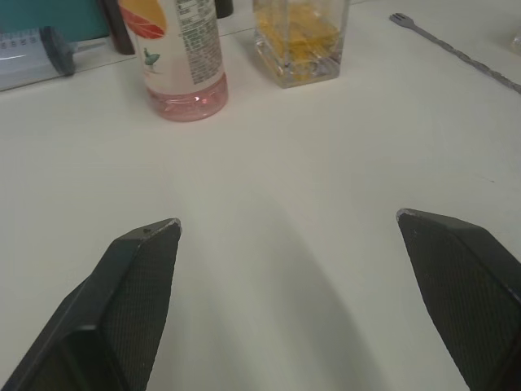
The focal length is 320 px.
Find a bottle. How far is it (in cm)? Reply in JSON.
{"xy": [177, 48], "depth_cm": 20.0}
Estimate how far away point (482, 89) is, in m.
0.253
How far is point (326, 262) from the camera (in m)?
0.161
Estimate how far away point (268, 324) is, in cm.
14.1
